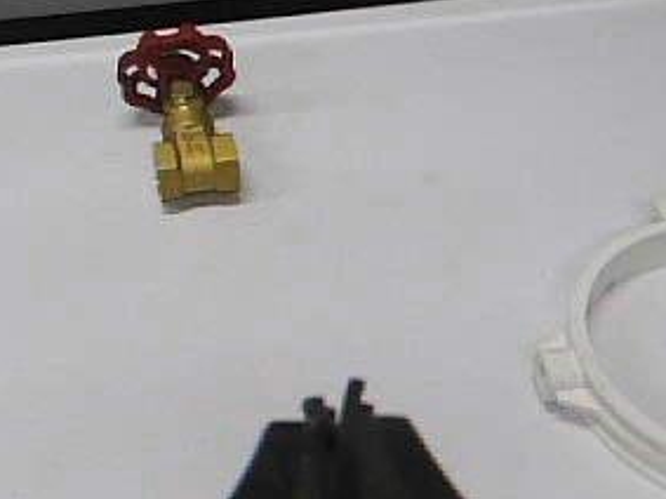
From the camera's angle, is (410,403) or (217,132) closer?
(410,403)

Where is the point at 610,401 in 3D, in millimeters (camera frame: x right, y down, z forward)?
(94, 51, 391)

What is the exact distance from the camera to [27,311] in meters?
0.438

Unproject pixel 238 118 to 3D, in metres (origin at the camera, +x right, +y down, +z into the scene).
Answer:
(-0.043, -0.060, 0.526)

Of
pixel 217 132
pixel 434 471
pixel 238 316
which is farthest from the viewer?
pixel 217 132

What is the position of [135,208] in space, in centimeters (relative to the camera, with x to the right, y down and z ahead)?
(-8.3, -1.7, 48.2)

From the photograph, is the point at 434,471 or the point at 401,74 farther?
the point at 401,74

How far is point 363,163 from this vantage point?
505 mm

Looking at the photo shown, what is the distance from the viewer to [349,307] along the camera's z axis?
0.444 meters

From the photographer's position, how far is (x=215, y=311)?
441mm

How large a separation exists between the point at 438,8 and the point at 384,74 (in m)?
0.066

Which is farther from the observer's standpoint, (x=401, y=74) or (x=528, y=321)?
(x=401, y=74)

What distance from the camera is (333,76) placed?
0.551 m

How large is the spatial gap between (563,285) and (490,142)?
0.296 ft

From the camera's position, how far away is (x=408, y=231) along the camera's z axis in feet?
1.558

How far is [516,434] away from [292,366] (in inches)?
3.30

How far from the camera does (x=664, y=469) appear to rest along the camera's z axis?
382mm

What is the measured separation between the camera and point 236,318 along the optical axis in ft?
1.437

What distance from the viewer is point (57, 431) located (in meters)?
0.399

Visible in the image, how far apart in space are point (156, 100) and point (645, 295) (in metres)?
0.228

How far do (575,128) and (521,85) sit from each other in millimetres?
38

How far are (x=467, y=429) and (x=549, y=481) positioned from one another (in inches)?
1.31

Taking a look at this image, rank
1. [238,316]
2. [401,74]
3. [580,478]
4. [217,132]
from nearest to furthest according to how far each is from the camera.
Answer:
[580,478] → [238,316] → [217,132] → [401,74]
